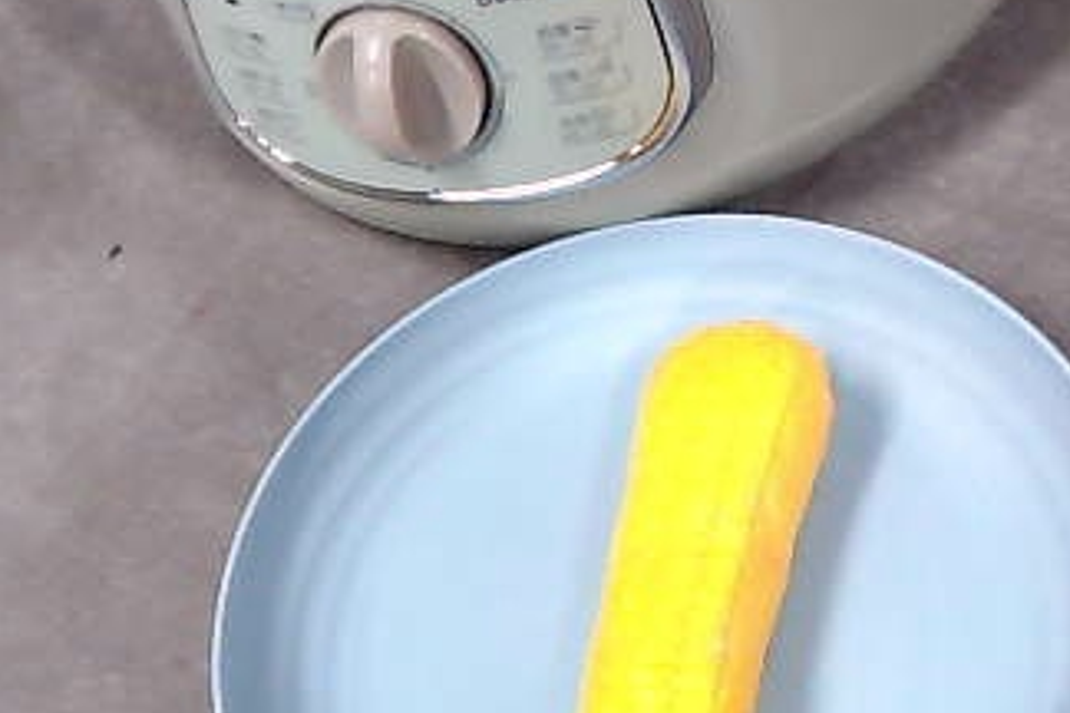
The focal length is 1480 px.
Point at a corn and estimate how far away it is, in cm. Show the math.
Pixel: (731, 434)
Edges: (606, 596), (771, 631)
Apparent size = √((771 - 606)² + (631 - 596)²) = 169 px
Real size ≈ 3.5 cm
Depth = focal length × real size / apparent size = 1480 × 3.5 / 169 = 30.7 cm
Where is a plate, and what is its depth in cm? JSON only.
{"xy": [959, 668], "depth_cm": 30.9}
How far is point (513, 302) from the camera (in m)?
0.38
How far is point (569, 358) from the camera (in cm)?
37.5
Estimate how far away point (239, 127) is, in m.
0.39
